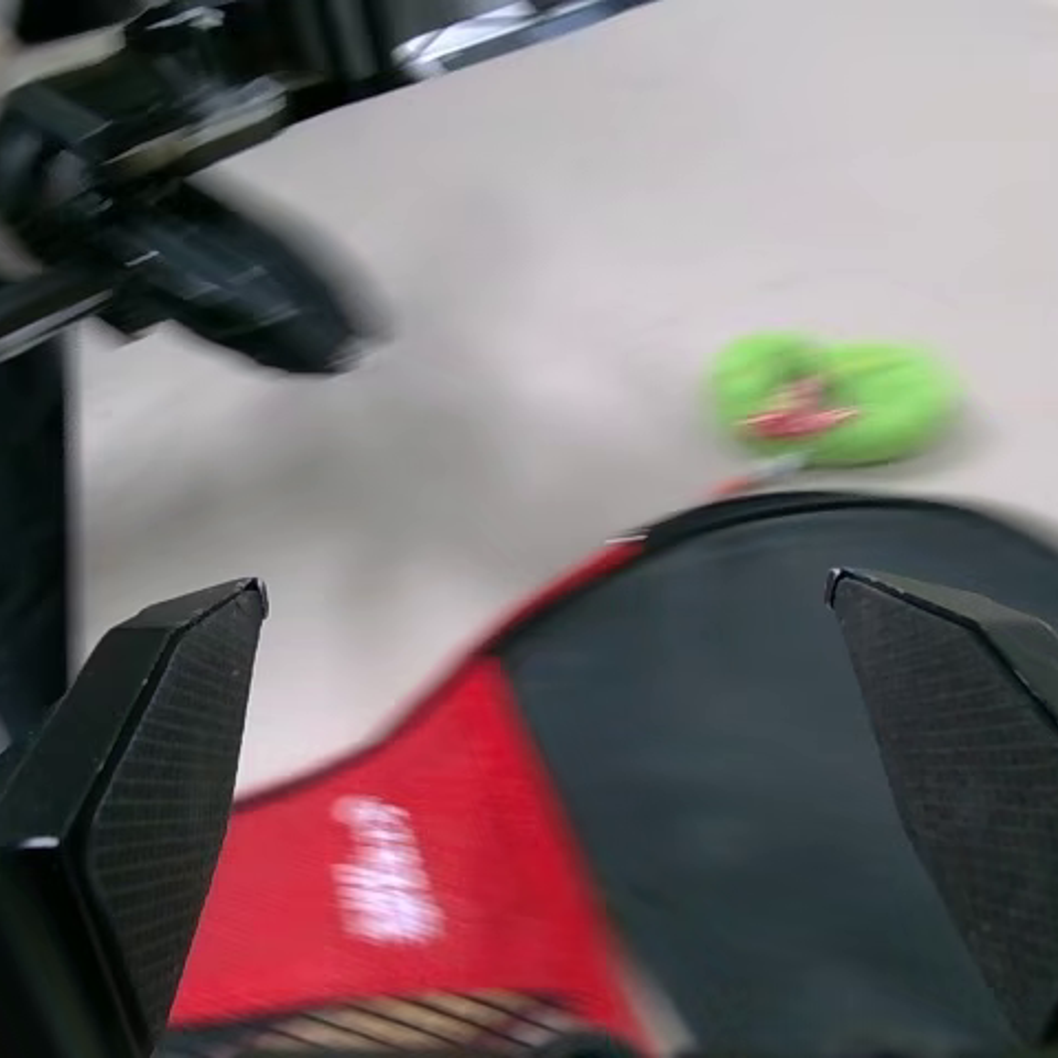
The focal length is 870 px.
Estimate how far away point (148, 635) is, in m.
0.08
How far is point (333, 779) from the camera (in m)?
0.22
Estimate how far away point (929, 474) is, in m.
0.25
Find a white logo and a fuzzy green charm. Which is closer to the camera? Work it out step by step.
White logo: pixel (389, 904), depth ≈ 19.6 cm
Fuzzy green charm: pixel (796, 395), depth ≈ 28.2 cm
Comparison: 19.6 < 28.2
Closer: white logo
